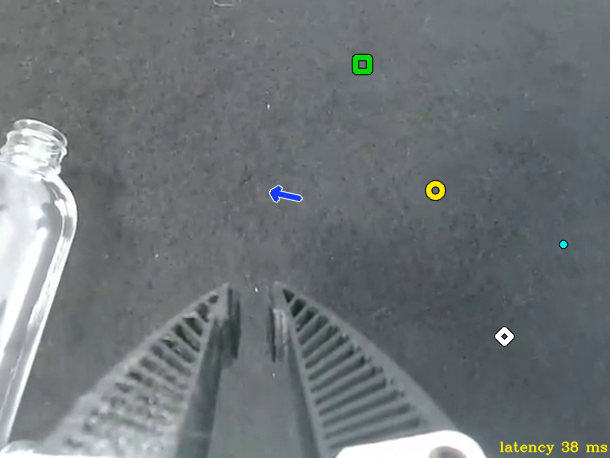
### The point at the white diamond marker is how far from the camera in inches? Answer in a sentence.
The depth of the point at the white diamond marker is 7.2 inches.

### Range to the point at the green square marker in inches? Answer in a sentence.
From where the picture was taken, the point at the green square marker is about 8.4 inches away.

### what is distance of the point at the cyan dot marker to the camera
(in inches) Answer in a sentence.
The distance between the lens and the point at the cyan dot marker is 7.7 inches.

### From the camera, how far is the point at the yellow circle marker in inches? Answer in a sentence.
The estimated depth of the point at the yellow circle marker from the camera is 7.8 inches.

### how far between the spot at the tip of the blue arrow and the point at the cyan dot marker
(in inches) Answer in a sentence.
The actual distance between the spot at the tip of the blue arrow and the point at the cyan dot marker is close to 4.4 inches.

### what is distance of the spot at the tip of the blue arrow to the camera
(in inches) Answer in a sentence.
From where the picture was taken, the spot at the tip of the blue arrow is about 7.6 inches away.

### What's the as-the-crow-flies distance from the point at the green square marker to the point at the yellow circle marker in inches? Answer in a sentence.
The Euclidean distance from the point at the green square marker to the point at the yellow circle marker measures 2.4 inches.

